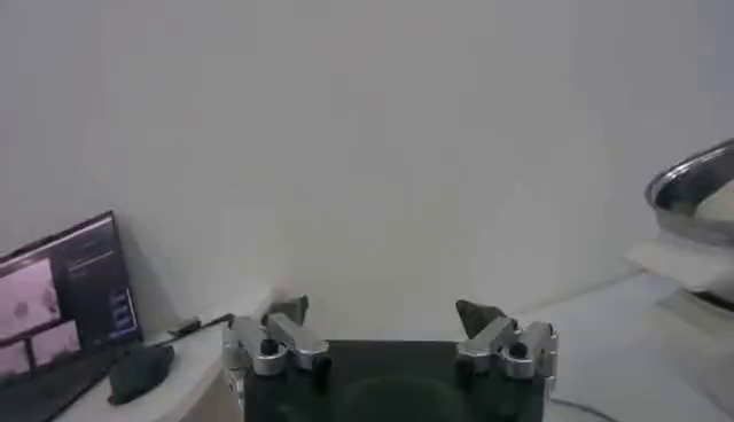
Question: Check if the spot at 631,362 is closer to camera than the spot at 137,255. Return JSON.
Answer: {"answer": true}

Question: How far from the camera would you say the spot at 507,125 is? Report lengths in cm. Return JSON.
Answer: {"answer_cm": 61.0}

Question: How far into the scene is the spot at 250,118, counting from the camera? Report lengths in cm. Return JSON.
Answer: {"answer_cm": 65.0}

